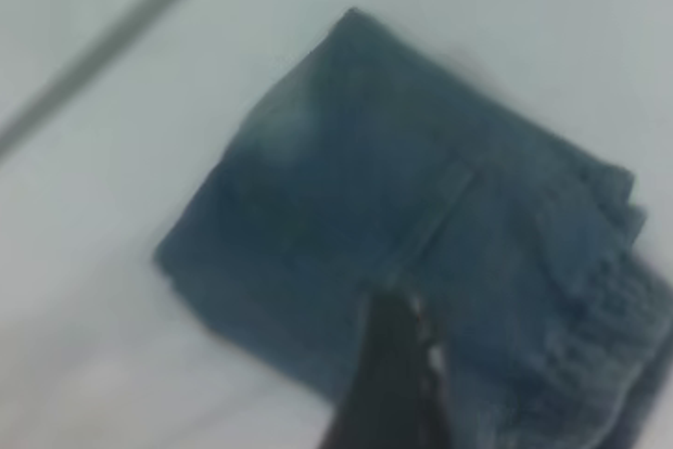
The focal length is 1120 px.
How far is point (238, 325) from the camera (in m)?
0.665
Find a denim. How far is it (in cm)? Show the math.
Pixel: (375, 175)
Endpoints: (234, 140), (657, 393)
Span in the image = sqrt((657 - 234)**2 + (393 - 140)**2) = 493 px
Actual span ~ 28.3 cm
Distance from the camera = focal length * actual span / span in the image = 1120 * 28.3 / 493 = 64.3 cm
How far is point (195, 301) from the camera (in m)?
0.672
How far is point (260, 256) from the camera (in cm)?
66.2
